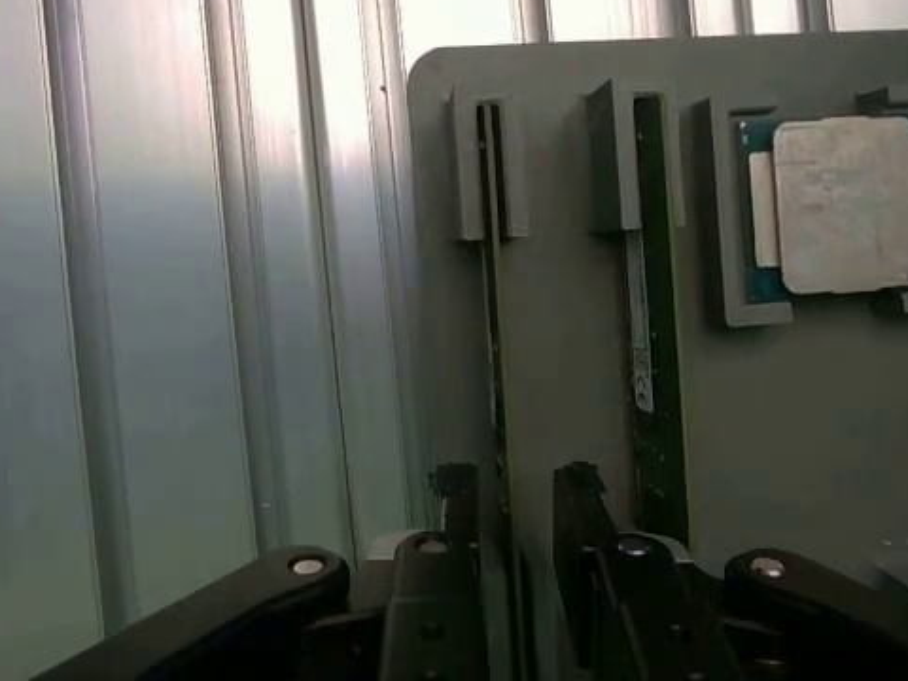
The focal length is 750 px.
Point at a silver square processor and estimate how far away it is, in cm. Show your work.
Location: (848, 171)
Opposite edges: (845, 119), (858, 292)
Size in pixels = √((858 − 845)² + (292 − 119)²) = 173 px
Actual size ≈ 4.3 cm
Distance = focal length × actual size / size in pixels = 750 × 4.3 / 173 = 18.6 cm
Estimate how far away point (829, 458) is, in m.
0.196
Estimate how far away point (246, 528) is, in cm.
19.0
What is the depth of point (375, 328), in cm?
19.4
